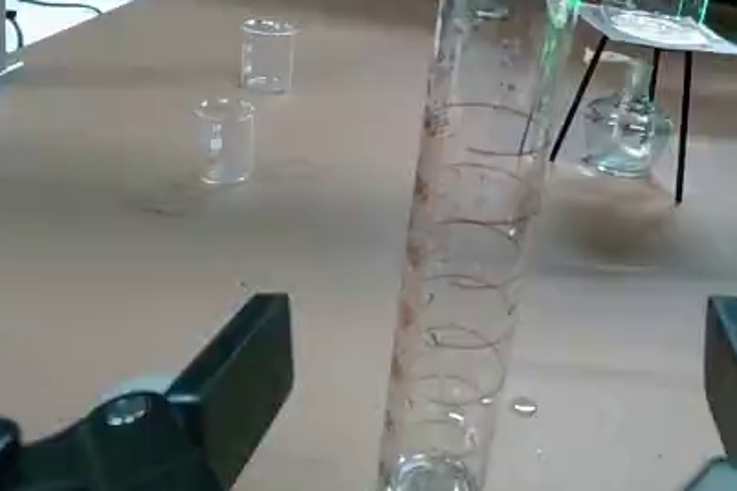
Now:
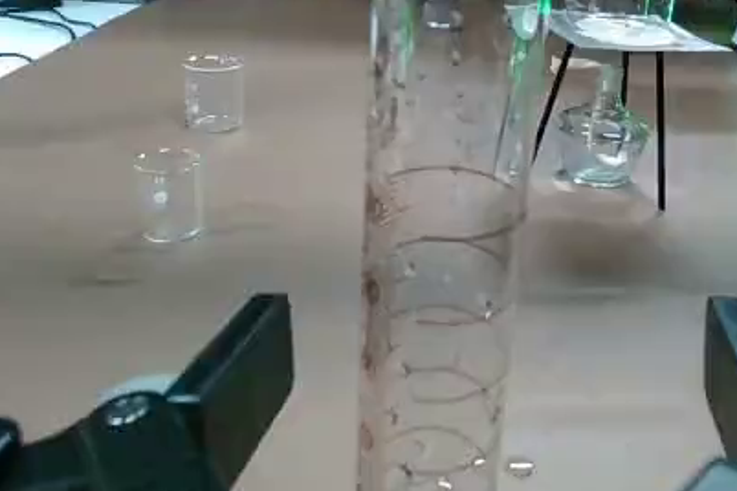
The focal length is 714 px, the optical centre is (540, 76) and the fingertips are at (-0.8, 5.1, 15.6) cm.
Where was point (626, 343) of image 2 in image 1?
[632, 316]
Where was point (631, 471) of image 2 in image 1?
[625, 424]
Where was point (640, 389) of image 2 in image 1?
[642, 356]
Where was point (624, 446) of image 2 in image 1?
[623, 403]
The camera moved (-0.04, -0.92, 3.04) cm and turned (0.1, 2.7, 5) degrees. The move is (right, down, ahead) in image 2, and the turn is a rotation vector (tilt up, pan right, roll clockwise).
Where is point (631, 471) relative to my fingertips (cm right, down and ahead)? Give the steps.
Match in image 1: (625, 424)
Lens distortion: small
Without the rotation = (625, 424) rotated by (-0.1, -2.7, -5) degrees = (621, 416)
Parallax in y = 416 - 471 = -55 px
Pixels from centre = 416 - 76 = 340 px
Depth = (focal length * move down - pixels from centre * move ahead) / parallax = (714 * (-0.92) - 340 * 3.04) / (-55) = (-656.88 - 1033.6) / (-55) = -1690.48 / (-55) = 30.7 cm
Right of the camera ≈ 4.0 cm
Down from the camera ≈ 17.2 cm
Offset = (right, down, depth) - fingertips = (4.0, 17.2, 30.7) - (-0.8, 5.1, 15.6) = (4.8, 12.1, 15.1) cm
Between the fingers? no
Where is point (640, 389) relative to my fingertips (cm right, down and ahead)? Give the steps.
Match in image 1: (642, 356)
Lens distortion: small
Without the rotation = (642, 356) rotated by (-0.1, -2.7, -5) degrees = (632, 347)
Parallax in y = 347 - 389 = -42 px
Pixels from centre = 347 - 76 = 271 px
Depth = (focal length * move down - pixels from centre * move ahead) / parallax = (714 * (-0.92) - 271 * 3.04) / (-42) = (-656.88 - 823.84) / (-42) = -1480.72 / (-42) = 35.3 cm
Right of the camera ≈ 5.0 cm
Down from the camera ≈ 15.6 cm
Offset = (right, down, depth) - fingertips = (5.0, 15.6, 35.3) - (-0.8, 5.1, 15.6) = (5.8, 10.5, 19.7) cm
Between the fingers? no
